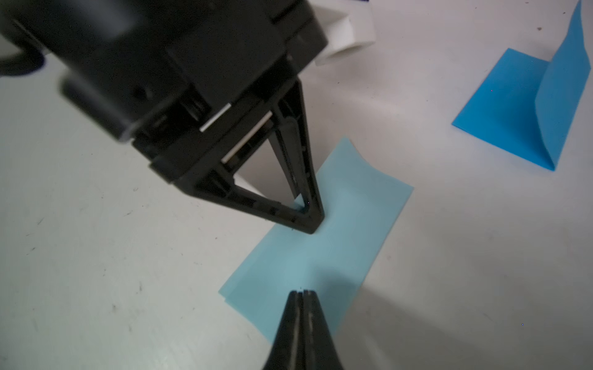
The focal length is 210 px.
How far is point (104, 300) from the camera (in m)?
0.129
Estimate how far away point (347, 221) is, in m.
0.136
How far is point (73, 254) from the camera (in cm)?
14.7
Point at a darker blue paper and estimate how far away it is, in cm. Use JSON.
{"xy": [324, 262], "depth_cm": 12.4}
